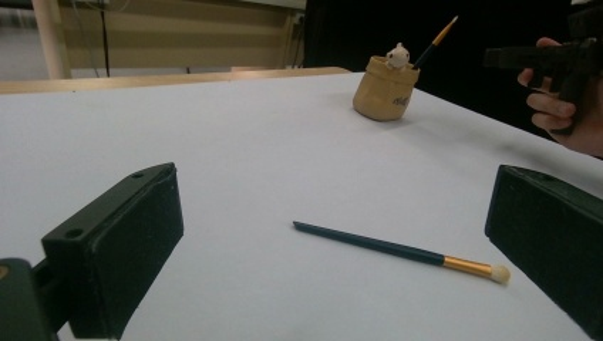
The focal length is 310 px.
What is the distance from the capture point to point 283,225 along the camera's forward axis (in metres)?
0.22

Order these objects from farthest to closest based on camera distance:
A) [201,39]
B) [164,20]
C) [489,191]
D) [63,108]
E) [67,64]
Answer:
[201,39], [164,20], [67,64], [489,191], [63,108]

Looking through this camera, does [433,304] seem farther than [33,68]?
No

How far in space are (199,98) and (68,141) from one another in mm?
164

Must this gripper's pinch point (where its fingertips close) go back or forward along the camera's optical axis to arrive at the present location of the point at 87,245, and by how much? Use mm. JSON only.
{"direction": "back", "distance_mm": 56}

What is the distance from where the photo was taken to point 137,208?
0.228ft

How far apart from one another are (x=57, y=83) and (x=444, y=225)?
476mm

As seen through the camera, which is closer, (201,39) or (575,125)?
(575,125)

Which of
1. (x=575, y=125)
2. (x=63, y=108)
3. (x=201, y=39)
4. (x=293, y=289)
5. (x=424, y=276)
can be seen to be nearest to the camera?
(x=293, y=289)

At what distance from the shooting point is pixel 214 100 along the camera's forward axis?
1.310ft

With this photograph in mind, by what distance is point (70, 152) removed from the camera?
9.66 inches

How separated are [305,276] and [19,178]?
20.6cm

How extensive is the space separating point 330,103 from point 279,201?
27.0 centimetres

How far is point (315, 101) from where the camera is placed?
467mm

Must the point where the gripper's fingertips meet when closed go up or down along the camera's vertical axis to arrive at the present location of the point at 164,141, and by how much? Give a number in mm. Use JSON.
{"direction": "up", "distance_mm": 30}

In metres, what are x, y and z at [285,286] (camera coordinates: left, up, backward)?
(0.010, -0.068, -0.180)

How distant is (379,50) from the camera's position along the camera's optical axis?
1.32 m

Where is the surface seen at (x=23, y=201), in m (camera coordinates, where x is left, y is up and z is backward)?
(0.176, -0.019, -0.194)

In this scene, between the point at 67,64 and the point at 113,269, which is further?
the point at 67,64

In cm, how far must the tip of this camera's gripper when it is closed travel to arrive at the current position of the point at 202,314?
10.3

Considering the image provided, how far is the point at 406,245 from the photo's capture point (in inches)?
9.10

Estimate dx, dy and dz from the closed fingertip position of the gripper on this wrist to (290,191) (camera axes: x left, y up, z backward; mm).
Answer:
(19, -15, -151)

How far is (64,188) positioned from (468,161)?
41.6 centimetres

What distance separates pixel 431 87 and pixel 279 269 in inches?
44.35

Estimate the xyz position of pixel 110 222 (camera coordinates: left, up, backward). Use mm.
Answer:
(39, -10, -62)

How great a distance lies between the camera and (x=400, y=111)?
453 millimetres

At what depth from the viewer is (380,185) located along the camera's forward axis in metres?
0.30
